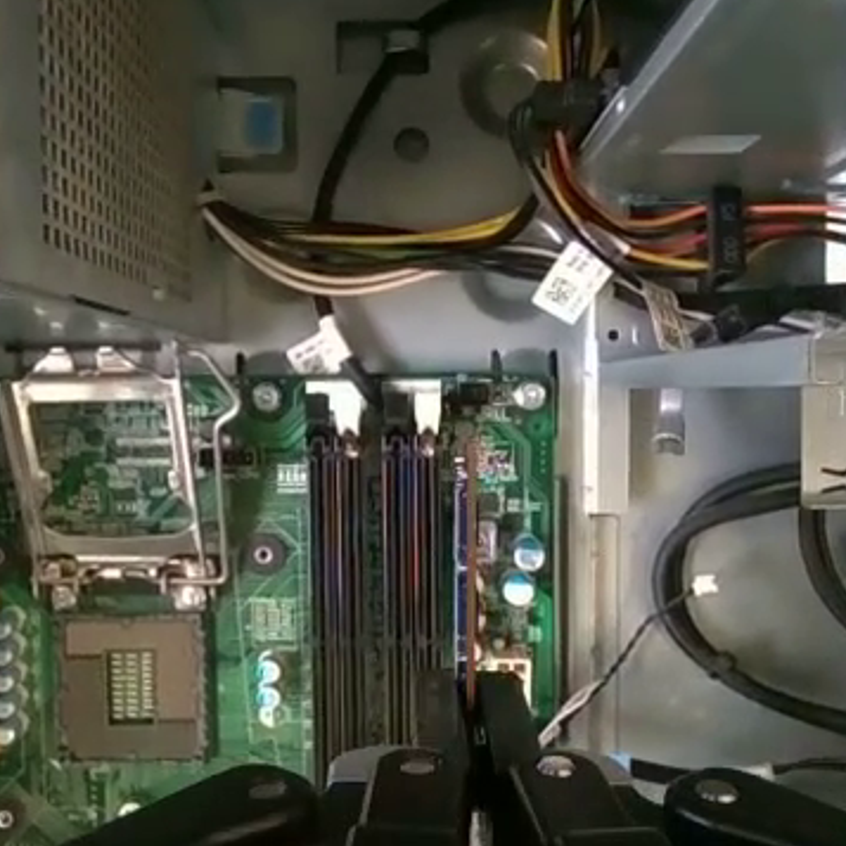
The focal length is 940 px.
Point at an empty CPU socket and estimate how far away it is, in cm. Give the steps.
Pixel: (129, 683)
Opposite edges: (62, 688), (202, 688)
Apparent span = 202 - 62 = 140 px
True span ≈ 3.9 cm
Distance = focal length * true span / apparent span = 940 * 3.9 / 140 = 26.2 cm
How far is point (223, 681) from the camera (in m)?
0.260
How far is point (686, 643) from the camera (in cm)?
26.6
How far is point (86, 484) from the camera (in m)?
0.257
